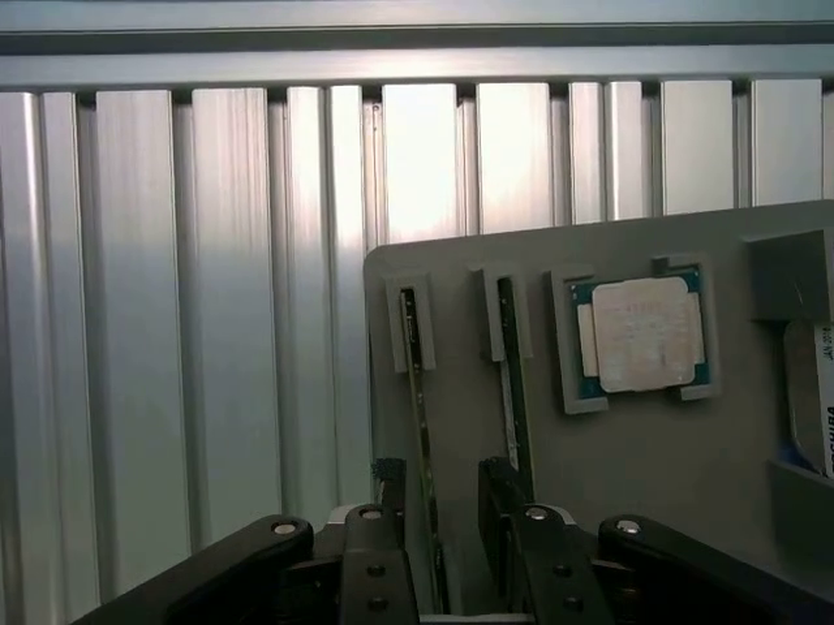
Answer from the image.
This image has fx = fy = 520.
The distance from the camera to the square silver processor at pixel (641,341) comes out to twenty centimetres.
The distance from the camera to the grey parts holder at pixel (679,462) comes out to twenty-one centimetres.
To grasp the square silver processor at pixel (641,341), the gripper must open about five centimetres.
